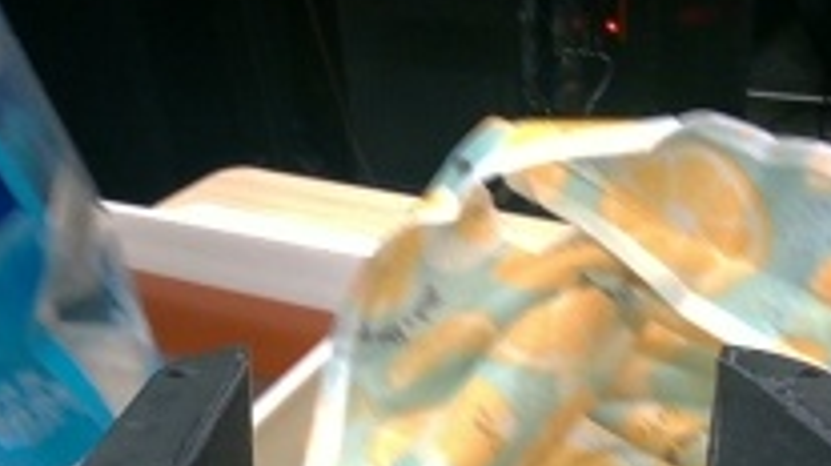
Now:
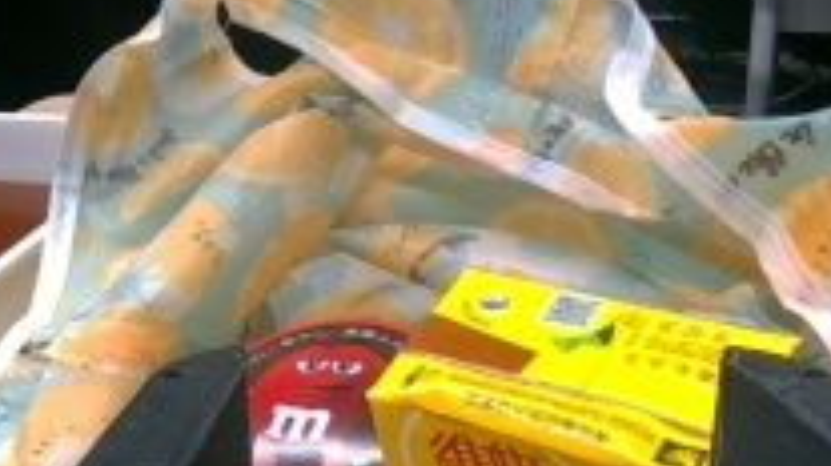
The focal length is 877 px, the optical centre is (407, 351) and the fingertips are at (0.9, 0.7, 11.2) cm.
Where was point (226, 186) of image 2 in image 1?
[505, 369]
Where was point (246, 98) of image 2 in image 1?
[515, 266]
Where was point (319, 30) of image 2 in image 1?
[602, 210]
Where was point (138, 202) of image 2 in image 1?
[408, 369]
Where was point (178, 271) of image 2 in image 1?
[459, 459]
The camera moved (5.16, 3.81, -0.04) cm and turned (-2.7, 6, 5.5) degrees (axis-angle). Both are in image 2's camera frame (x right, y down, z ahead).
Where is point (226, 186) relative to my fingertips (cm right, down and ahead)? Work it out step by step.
Same point in image 1: (505, 369)
Lens distortion: small
Corrected for the turn = (505, 369) rotated by (2.7, -6, -5.5) degrees = (412, 323)
Parallax in x = 412 − 226 = 186 px
Pixels from centre = 412 − 407 = 5 px
Depth = (focal length × move right − pixels from centre × move ahead) / parallax = (877 × 5.16 − 5 × (-0.04)) / 186 = (4525.32 − (-0.2)) / 186 = 4525.52 / 186 = 24.3 cm
Right of the camera = (x − centre x) × depth / focal length = (226 − 407) × 24.3 / 877 = -5.0 cm
Down from the camera = (y − centre y) × depth / focal length = (186 − 351) × 24.3 / 877 = -4.6 cm
Offset = (right, down, depth) − fingertips = (-5.0, -4.6, 24.3) − (0.9, 0.7, 11.2) = (-5.9, -5.3, 13.1) cm
Between the fingers? no
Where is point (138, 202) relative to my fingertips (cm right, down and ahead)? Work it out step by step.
Same point in image 1: (408, 369)
Lens distortion: small
Corrected for the turn = (408, 369) rotated by (2.7, -6, -5.5) degrees = (316, 332)
Parallax in x = 316 − 138 = 178 px
Pixels from centre = 316 − 407 = -91 px
Depth = (focal length × move right − pixels from centre × move ahead) / parallax = (877 × 5.16 − (-91) × (-0.04)) / 178 = (4525.32 − 3.64) / 178 = 4521.68 / 178 = 25.4 cm
Right of the camera = (x − centre x) × depth / focal length = (138 − 407) × 25.4 / 877 = -7.8 cm
Down from the camera = (y − centre y) × depth / focal length = (202 − 351) × 25.4 / 877 = -4.3 cm
Offset = (right, down, depth) − fingertips = (-7.8, -4.3, 25.4) − (0.9, 0.7, 11.2) = (-8.7, -5.0, 14.2) cm
Between the fingers? no
